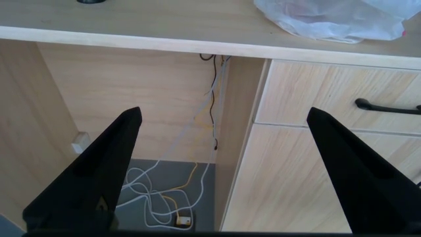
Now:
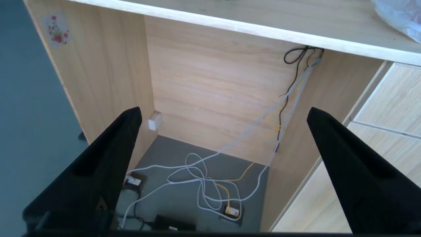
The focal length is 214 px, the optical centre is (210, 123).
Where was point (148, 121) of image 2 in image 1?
[72, 145]
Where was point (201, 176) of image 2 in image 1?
[146, 191]
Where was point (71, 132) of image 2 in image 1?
out of view
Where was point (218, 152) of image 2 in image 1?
[159, 160]
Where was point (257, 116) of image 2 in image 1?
[190, 118]
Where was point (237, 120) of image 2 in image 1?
[170, 126]
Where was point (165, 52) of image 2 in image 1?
[68, 66]
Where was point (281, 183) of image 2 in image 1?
[221, 184]
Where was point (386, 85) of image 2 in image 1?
[272, 83]
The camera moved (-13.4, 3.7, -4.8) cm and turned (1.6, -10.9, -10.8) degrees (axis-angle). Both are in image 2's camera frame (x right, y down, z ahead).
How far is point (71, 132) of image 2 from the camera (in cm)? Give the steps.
In image 1: out of view, so can't triangulate
Depth by eye ≈ 138.4 cm
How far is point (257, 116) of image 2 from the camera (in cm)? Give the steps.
In image 1: (190, 118)
Lens distortion: small
Without the rotation = (190, 118) rotated by (-1.6, 10.9, 10.8) degrees = (231, 124)
Parallax in x = 231 - 257 = -26 px
Pixels from centre = 231 - 210 = 21 px
Depth = (focal length · move right - pixels from centre · move ahead) / parallax = (214 · (-13.4) - 21 · (-4.8)) / (-26) = (-2867.6 - (-100.8)) / (-26) = -2766.8 / (-26) = 106.4 cm
